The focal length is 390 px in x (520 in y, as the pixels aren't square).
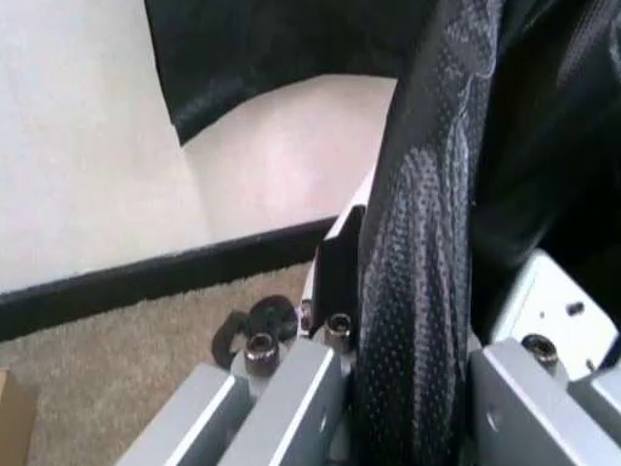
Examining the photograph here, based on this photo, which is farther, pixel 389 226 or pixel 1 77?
pixel 1 77

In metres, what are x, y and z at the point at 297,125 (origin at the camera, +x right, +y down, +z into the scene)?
(-0.014, -0.095, 0.464)

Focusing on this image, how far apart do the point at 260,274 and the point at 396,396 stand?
0.481 metres

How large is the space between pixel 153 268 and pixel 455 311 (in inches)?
18.88

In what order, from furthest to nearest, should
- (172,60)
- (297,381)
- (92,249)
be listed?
(92,249) > (172,60) > (297,381)

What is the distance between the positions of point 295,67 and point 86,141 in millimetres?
215

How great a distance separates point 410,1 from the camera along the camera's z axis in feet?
1.250

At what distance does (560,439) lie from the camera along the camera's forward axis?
59mm

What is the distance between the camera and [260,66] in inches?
14.82

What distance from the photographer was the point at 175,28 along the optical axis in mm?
312

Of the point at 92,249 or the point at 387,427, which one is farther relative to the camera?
the point at 92,249

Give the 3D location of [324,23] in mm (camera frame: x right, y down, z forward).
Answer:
(15, -154, 383)

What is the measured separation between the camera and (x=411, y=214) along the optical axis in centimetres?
8.2

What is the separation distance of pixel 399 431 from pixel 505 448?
0.83 inches

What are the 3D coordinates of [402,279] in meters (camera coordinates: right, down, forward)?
(0.020, 0.007, 0.082)

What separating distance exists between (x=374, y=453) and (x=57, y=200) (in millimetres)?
445

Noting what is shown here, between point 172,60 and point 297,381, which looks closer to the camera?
point 297,381

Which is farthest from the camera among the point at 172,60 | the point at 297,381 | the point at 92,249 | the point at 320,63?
the point at 92,249

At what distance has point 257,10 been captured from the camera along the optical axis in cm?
34.8

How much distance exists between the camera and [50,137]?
0.394m

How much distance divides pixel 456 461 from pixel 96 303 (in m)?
0.514

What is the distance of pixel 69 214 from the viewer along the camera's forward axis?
44.1cm

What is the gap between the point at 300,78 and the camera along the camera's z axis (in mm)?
409
